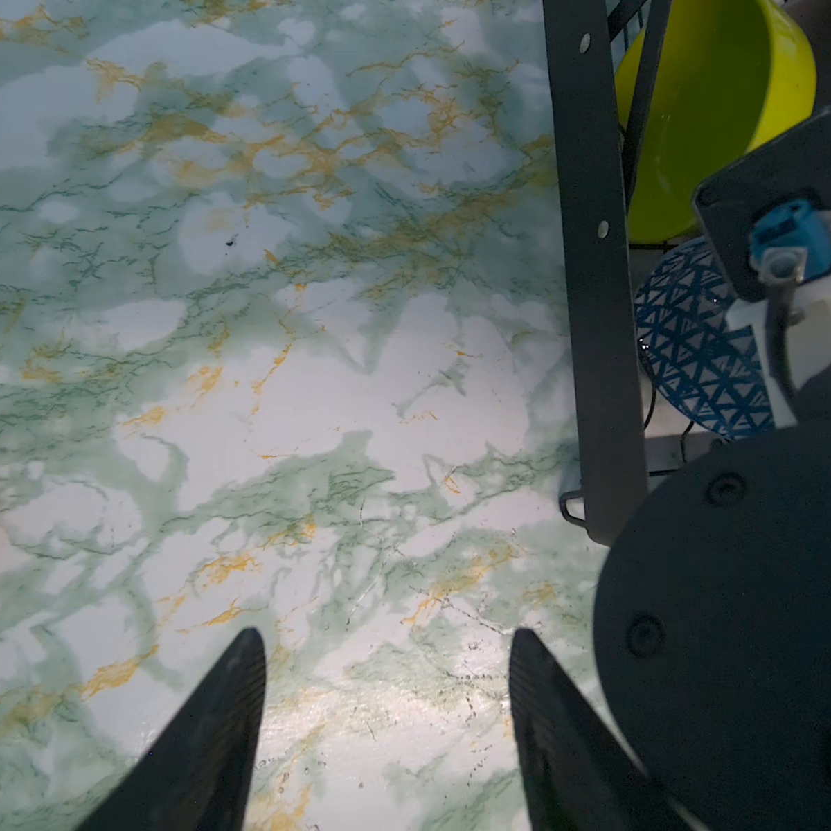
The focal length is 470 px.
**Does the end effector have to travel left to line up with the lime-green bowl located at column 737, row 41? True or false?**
false

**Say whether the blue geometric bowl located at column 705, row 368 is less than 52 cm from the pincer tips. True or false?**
true

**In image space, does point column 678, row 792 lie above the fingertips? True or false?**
false

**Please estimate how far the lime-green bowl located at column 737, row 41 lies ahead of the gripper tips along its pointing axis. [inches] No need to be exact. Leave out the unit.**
8

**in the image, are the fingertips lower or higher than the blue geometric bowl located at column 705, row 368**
lower

